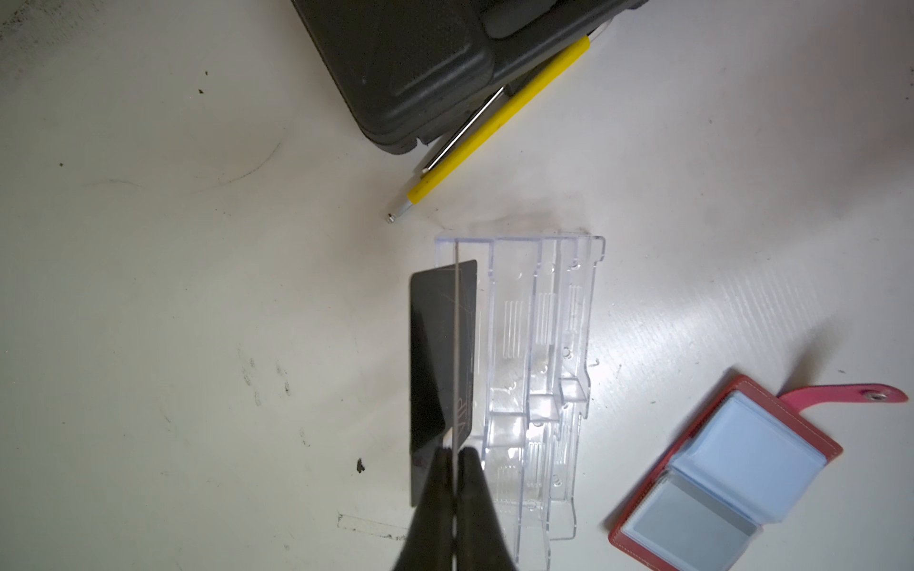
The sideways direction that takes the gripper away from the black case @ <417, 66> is right.
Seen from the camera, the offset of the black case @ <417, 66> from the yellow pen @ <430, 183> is 0.0 in to the left, 1.2 in up and 2.5 in back.
